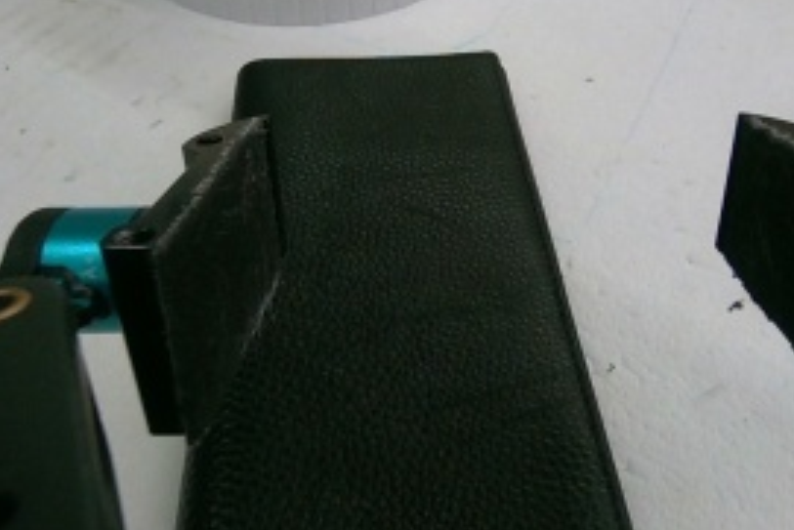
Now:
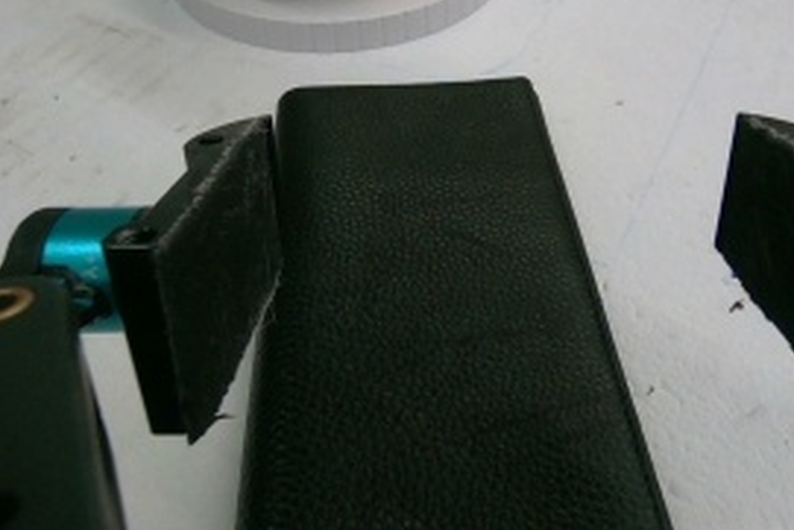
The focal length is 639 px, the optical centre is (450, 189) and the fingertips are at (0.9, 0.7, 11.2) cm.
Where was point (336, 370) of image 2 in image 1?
[286, 347]
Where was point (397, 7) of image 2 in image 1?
out of view
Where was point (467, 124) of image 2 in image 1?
[431, 98]
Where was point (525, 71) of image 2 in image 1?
[494, 46]
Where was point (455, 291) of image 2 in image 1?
[413, 267]
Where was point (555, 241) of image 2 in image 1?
[517, 218]
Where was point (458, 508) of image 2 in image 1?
[408, 486]
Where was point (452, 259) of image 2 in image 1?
[411, 235]
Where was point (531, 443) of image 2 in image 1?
[485, 421]
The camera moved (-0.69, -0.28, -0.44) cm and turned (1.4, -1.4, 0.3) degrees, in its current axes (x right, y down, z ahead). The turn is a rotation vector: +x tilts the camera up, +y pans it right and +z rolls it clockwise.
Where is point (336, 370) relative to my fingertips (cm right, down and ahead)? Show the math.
In image 1: (286, 347)
Lens distortion: small
Without the rotation = (286, 347) rotated by (-1.4, 1.4, -0.3) degrees = (302, 363)
Disparity in x = 302 - 336 = -34 px
Pixels from centre = 302 - 450 = -148 px
Depth = (focal length * move right - pixels from centre * move ahead) / disparity = (639 * (-0.69) - (-148) * (-0.44)) / (-34) = (-440.91 - 65.12) / (-34) = -506.03 / (-34) = 14.9 cm
Right of the camera = (x - centre x) * depth / focal length = (336 - 450) * 14.9 / 639 = -2.7 cm
Down from the camera = (y - centre y) * depth / focal length = (370 - 189) * 14.9 / 639 = 4.2 cm
Offset = (right, down, depth) - fingertips = (-2.7, 4.2, 14.9) - (0.9, 0.7, 11.2) = (-3.6, 3.5, 3.7) cm
If I closed now, would that point be between the fingertips? no
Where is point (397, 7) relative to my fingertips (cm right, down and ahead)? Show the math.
In image 1: out of view, so can't triangulate
Depth ~ 27.0 cm
Right of the camera = (x - centre x) * depth / focal length = (397 - 450) * 27.0 / 639 = -2.2 cm
Down from the camera = (y - centre y) * depth / focal length = (7 - 189) * 27.0 / 639 = -7.7 cm
Offset = (right, down, depth) - fingertips = (-2.2, -7.7, 27.0) - (0.9, 0.7, 11.2) = (-3.1, -8.4, 15.8) cm
If I closed now, would that point be between the fingertips? no
